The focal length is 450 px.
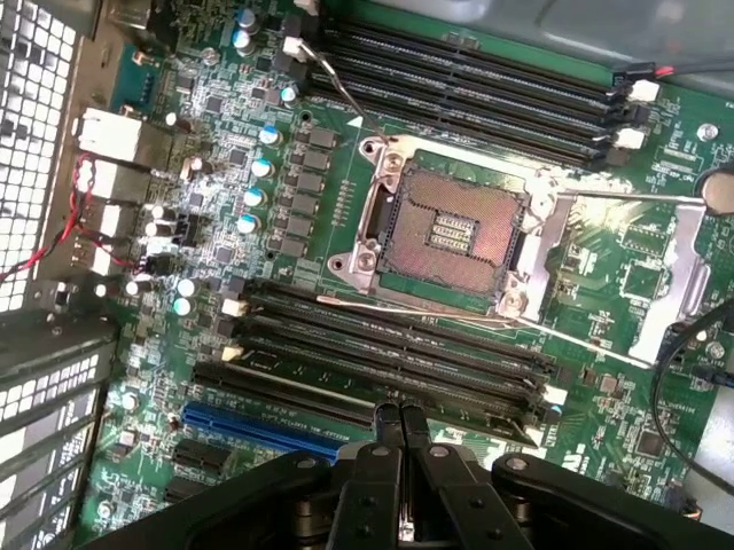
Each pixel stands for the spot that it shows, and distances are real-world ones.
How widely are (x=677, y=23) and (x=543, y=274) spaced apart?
0.103m

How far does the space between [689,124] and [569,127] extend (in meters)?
0.055

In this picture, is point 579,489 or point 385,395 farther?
point 385,395

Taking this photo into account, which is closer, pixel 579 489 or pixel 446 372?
pixel 579 489

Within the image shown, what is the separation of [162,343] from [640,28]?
9.65 inches

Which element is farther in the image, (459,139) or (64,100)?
(459,139)

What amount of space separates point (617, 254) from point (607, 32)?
0.309 ft

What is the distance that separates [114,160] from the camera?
0.609 ft

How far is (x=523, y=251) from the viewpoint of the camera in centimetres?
20.4

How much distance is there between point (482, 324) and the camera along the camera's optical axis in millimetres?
211

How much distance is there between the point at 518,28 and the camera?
7.59 inches

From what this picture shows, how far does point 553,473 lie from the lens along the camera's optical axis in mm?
96

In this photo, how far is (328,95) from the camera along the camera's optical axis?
0.662ft

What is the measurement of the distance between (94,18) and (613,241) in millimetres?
238

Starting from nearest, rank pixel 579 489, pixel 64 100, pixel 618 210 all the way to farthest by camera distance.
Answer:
pixel 579 489
pixel 64 100
pixel 618 210

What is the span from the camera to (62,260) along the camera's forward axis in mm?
193

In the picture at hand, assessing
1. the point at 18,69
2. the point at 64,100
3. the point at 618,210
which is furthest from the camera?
the point at 618,210

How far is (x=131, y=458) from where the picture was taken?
0.736 feet

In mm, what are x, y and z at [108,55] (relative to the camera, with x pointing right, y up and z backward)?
(-108, 94, -188)

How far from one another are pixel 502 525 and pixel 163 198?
199 millimetres

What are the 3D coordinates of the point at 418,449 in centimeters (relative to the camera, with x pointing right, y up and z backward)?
(1.3, -4.2, -11.2)

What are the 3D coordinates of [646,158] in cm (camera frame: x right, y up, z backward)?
(12.7, 5.5, -20.3)

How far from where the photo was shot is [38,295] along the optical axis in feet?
0.610
